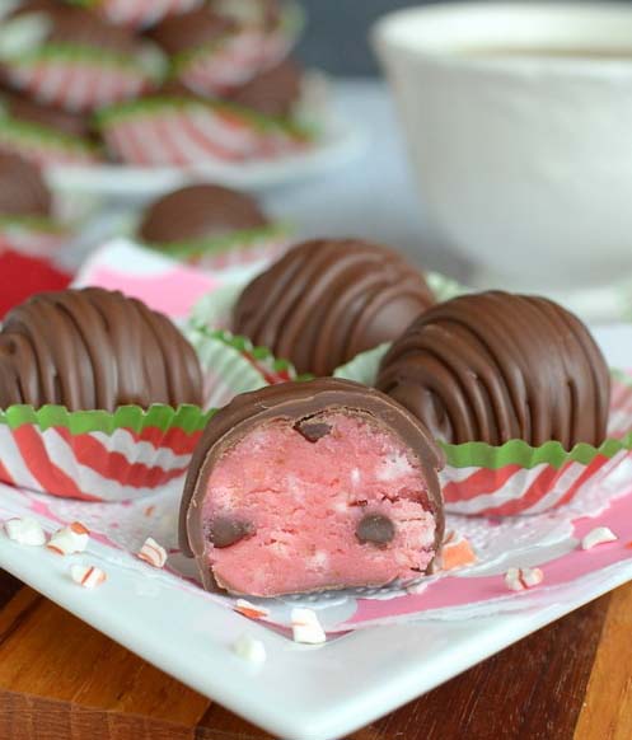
the green striped liner @ (200, 106) real-world length (meters): 0.049
the striped cupcake liner @ (195, 134) real-world length (meters): 0.048
grip width for the chocolate truffle @ (313, 492) (meters): 0.036
the green striped liner @ (200, 106) or the chocolate truffle @ (313, 492) in front: chocolate truffle
